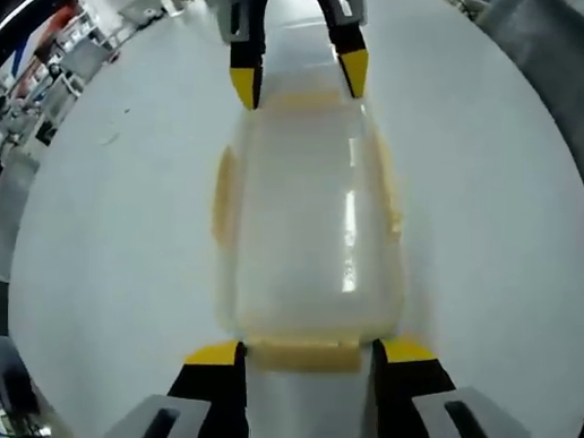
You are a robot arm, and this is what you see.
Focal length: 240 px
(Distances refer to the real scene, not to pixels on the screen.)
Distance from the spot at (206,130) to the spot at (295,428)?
24.2 cm.
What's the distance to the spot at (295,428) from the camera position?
10.2 cm.
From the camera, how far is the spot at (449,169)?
14.1 cm.
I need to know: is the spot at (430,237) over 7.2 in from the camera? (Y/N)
N.
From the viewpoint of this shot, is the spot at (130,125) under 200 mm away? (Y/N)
N.
